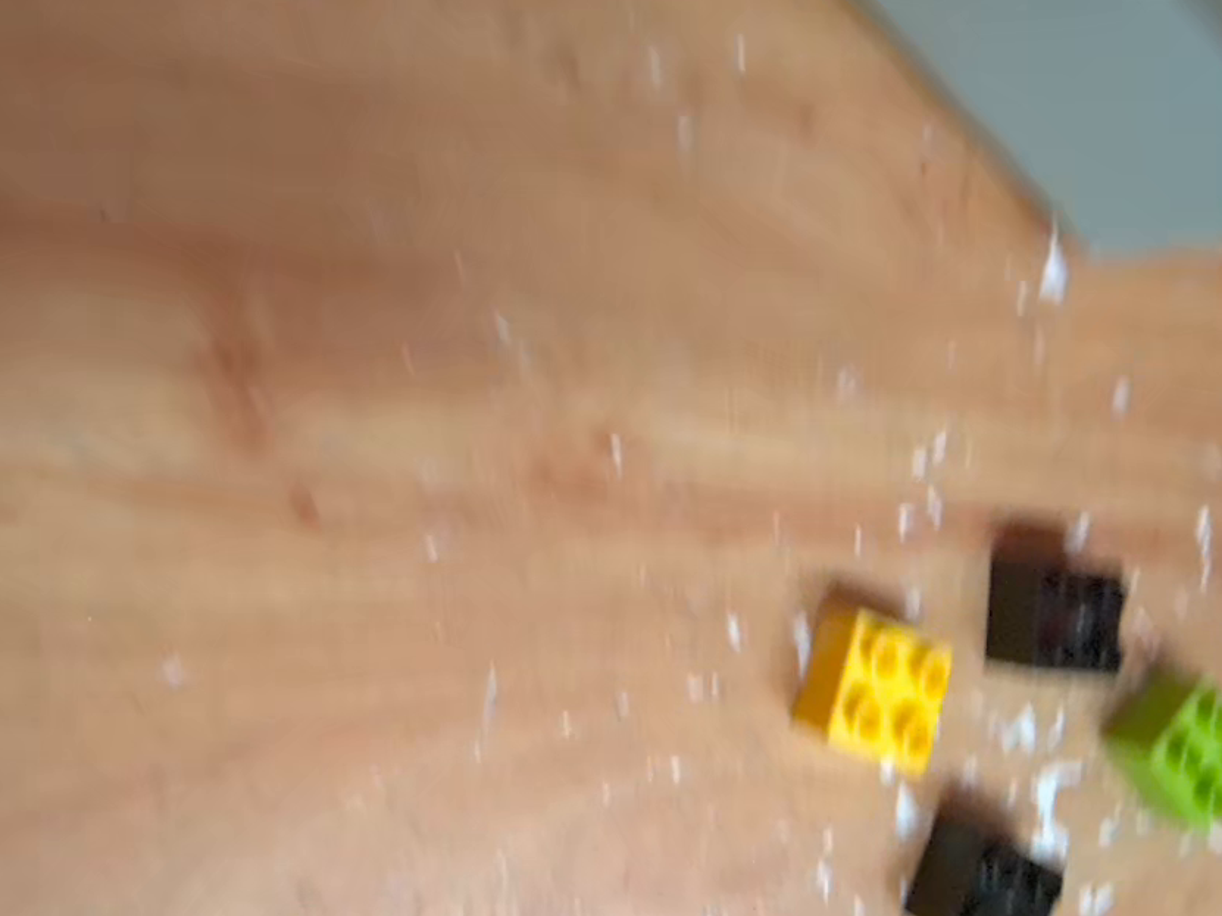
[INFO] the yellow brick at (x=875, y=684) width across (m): 0.037
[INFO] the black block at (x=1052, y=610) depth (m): 0.287
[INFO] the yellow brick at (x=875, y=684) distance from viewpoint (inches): 10.6
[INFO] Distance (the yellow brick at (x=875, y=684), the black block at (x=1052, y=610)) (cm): 6.2
